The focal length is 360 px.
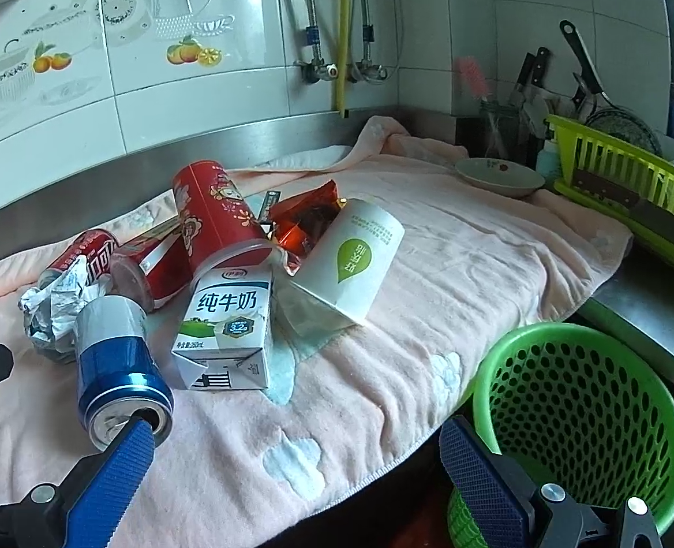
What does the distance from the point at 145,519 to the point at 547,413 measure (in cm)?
47.0

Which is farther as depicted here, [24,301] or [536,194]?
[536,194]

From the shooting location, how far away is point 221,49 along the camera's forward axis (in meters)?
0.52

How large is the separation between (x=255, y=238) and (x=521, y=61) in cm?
87.9

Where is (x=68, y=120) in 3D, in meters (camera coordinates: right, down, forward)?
(-0.404, -0.262, 0.403)

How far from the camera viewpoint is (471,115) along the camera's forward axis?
735 millimetres

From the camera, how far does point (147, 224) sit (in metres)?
0.47

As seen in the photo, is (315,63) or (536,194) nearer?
(536,194)

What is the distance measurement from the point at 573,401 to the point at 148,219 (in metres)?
0.65

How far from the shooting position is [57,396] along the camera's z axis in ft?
0.70

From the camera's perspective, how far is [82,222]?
18.24 inches

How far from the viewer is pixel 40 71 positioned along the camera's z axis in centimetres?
33.4

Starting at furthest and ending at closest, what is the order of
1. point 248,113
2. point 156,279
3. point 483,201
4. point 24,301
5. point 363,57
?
1. point 363,57
2. point 248,113
3. point 483,201
4. point 156,279
5. point 24,301

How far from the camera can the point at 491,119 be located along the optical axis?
0.69 m

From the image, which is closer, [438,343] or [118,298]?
[118,298]

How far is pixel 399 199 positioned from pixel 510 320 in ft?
0.94

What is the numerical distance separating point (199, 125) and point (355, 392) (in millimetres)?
539

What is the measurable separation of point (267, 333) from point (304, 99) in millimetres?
594

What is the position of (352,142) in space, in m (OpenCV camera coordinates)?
(0.039, -0.294, 0.756)

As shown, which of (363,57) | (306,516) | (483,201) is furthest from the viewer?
(363,57)

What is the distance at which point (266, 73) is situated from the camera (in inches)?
23.44

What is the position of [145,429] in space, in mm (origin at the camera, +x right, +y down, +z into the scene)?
(-60, 48, 92)

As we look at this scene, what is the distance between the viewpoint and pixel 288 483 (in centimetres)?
17.8
